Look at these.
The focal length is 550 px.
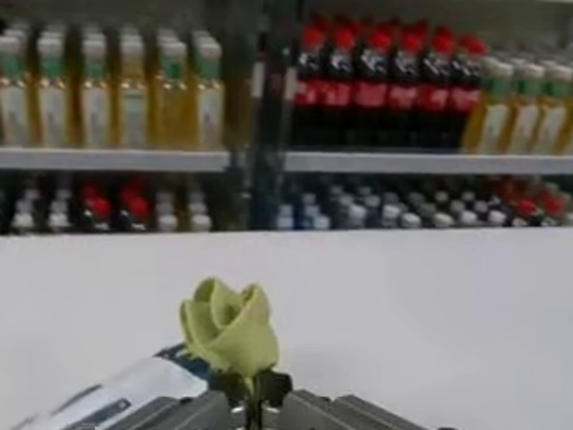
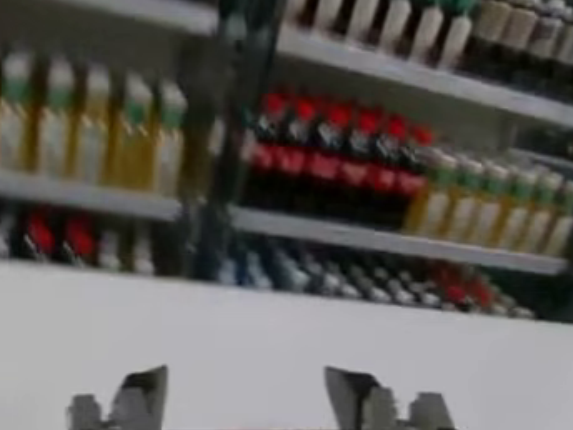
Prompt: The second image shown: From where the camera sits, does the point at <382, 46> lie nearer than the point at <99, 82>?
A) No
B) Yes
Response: A) No

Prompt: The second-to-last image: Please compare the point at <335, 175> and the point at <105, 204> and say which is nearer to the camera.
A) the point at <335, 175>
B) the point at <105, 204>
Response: B) the point at <105, 204>

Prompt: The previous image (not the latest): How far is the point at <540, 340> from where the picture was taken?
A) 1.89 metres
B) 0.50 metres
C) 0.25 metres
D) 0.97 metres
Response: B) 0.50 metres

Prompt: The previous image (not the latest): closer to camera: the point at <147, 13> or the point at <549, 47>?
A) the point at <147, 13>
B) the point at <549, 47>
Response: A) the point at <147, 13>

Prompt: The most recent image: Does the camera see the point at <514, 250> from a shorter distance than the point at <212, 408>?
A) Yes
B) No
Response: B) No

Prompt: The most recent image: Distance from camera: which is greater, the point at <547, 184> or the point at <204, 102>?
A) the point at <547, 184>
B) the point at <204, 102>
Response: A) the point at <547, 184>

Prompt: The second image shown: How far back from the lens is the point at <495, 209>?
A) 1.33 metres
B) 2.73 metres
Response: A) 1.33 metres

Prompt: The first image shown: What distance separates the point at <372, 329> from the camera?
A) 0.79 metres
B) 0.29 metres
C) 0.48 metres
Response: C) 0.48 metres

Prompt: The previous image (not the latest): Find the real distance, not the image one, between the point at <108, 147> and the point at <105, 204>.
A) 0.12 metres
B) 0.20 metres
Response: A) 0.12 metres

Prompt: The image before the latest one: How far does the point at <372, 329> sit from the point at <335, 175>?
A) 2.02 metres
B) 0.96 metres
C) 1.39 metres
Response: B) 0.96 metres

